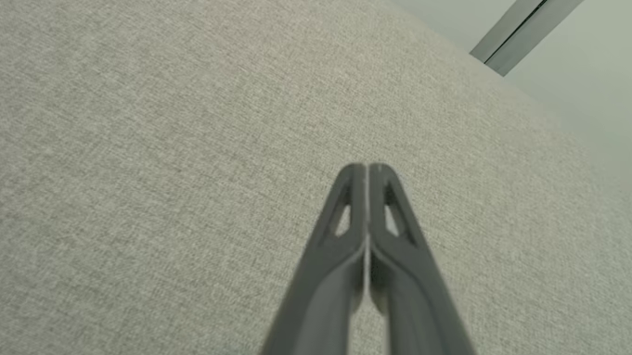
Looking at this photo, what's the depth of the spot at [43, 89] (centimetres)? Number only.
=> 18.2
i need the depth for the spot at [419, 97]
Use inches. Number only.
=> 11.9
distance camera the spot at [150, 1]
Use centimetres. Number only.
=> 23.7
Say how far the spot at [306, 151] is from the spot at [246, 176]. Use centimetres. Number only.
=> 3.7
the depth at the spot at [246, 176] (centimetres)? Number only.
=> 19.9
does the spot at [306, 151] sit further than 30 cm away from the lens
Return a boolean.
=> False
